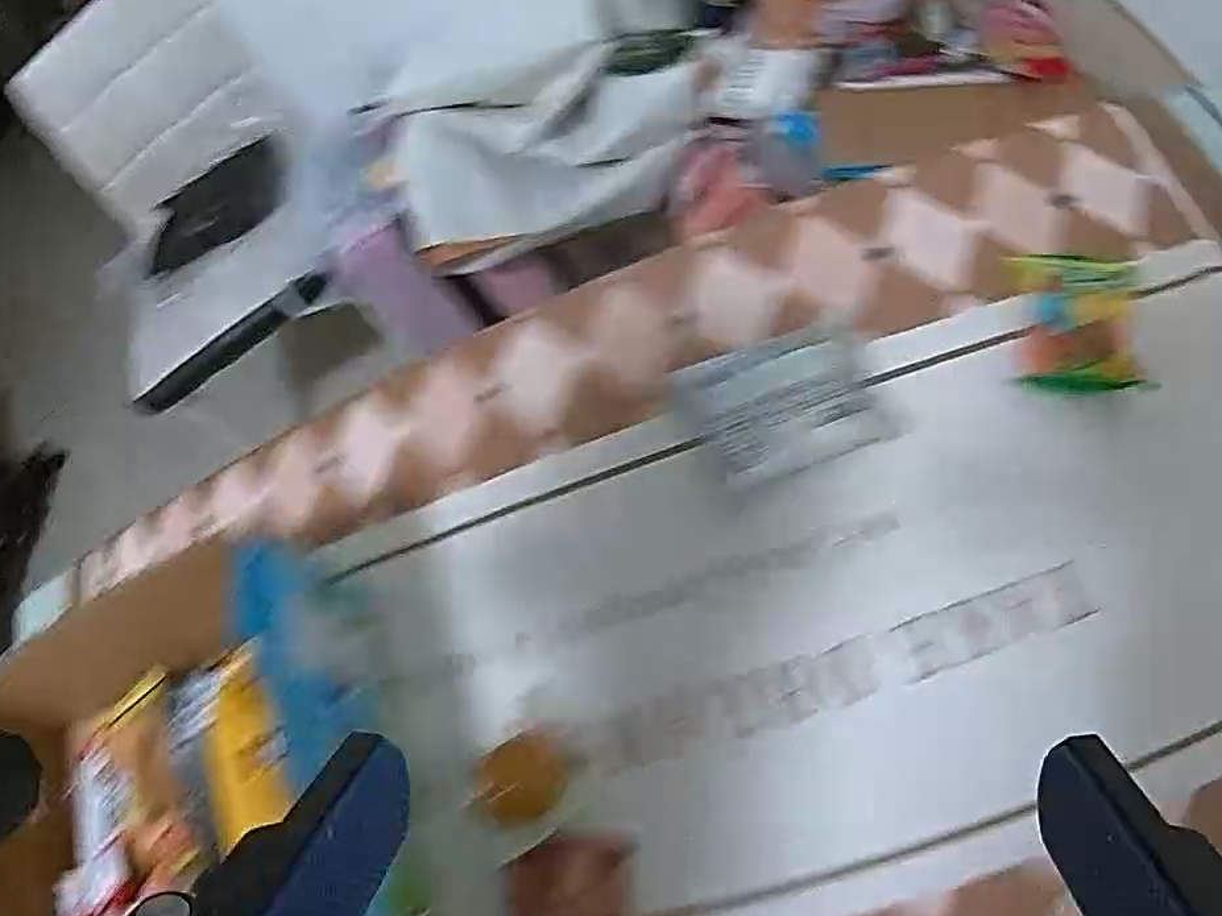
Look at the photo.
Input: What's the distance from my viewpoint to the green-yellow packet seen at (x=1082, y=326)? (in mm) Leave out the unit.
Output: 373
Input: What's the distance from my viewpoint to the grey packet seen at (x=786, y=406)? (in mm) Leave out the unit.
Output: 404
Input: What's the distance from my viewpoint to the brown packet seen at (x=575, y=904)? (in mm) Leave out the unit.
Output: 336
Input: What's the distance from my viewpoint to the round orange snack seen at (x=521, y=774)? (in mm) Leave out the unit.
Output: 360
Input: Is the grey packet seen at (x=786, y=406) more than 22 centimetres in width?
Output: no
